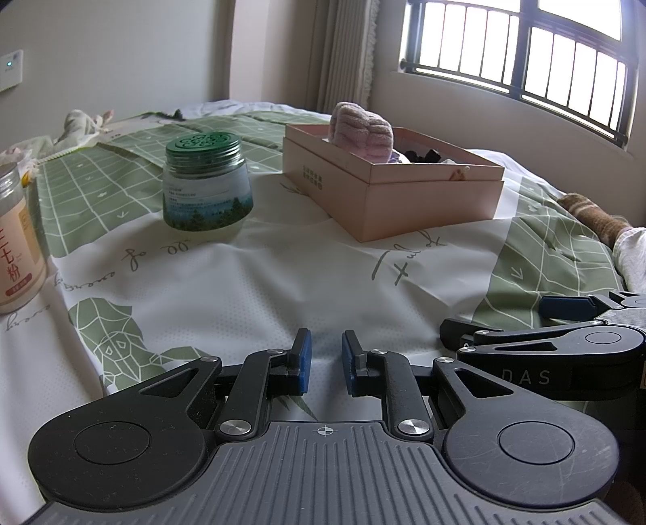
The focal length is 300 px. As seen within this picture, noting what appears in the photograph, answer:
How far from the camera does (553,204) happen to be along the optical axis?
40.2cm

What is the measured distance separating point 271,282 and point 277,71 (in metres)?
1.820

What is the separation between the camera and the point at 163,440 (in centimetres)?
5.0

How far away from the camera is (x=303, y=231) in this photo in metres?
0.250

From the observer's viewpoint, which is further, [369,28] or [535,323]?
[369,28]

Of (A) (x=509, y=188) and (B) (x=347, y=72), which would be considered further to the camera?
(B) (x=347, y=72)

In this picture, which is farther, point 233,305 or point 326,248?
point 326,248

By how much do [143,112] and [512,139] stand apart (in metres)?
1.833

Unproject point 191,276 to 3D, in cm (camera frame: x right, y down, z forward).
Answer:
(-9.1, 0.7, 19.2)

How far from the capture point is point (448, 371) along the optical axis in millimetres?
80

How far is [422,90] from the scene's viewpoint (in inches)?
56.79

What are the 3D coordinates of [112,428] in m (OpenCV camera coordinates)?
(-0.049, 0.038, 0.050)

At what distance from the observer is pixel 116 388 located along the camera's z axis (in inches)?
4.36

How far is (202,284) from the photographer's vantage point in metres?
0.186

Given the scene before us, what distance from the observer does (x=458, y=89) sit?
1314 mm

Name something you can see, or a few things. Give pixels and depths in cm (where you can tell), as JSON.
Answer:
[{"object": "orange-labelled jar", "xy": [20, 242]}, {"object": "pink cardboard box", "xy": [408, 202], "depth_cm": 24.5}, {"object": "barred window", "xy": [525, 61]}, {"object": "green-lidded jar", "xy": [206, 182], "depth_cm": 21.3}, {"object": "brown striped sock", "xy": [598, 216]}, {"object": "rolled pink fluffy towel", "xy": [360, 129], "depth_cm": 24.5}]

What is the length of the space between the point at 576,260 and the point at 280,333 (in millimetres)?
329

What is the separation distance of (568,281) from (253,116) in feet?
2.613
